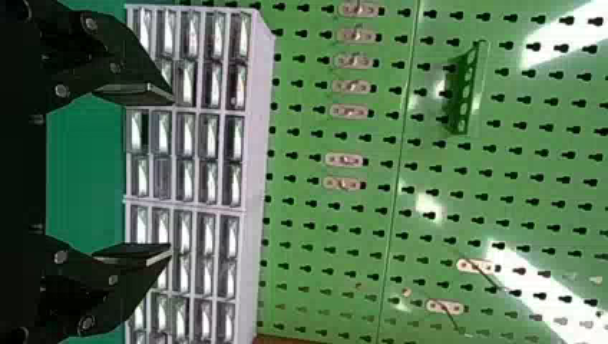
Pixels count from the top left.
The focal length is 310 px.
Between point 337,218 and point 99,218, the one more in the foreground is point 99,218.
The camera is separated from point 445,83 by 650 mm.
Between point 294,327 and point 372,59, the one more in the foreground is point 372,59.
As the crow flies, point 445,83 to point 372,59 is 162 mm.
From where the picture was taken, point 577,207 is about 653 mm away.
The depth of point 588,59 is 617 mm.
